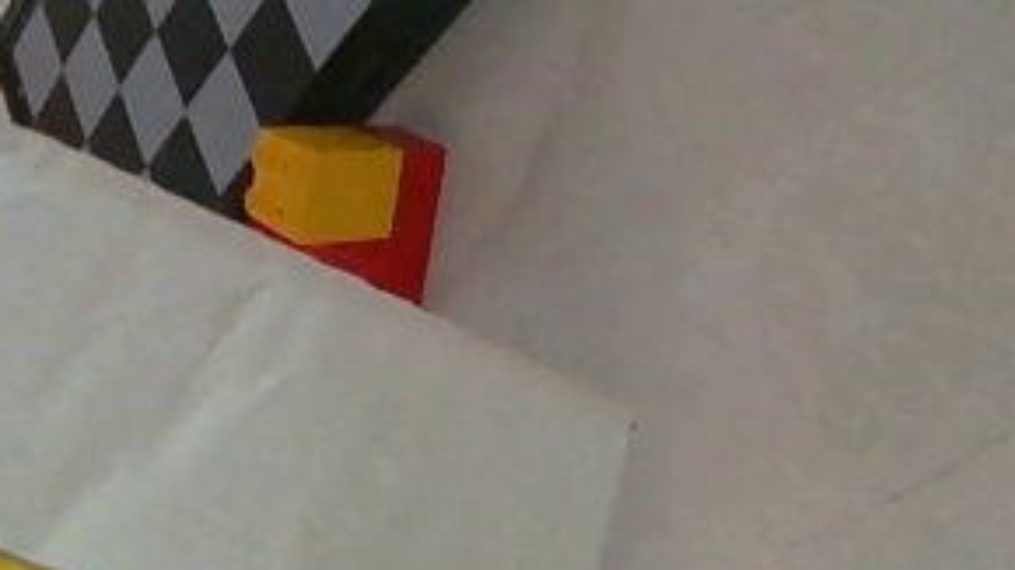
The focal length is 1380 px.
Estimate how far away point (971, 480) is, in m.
0.33
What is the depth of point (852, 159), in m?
0.36
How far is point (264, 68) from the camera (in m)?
0.50
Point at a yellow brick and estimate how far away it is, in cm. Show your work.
Position in the image: (323, 183)
Edges: (253, 185), (397, 185)
Size in the image = 397 - 253 = 144 px
Actual size ≈ 4.9 cm
Depth = focal length × actual size / size in the image = 1380 × 4.9 / 144 = 47.0 cm
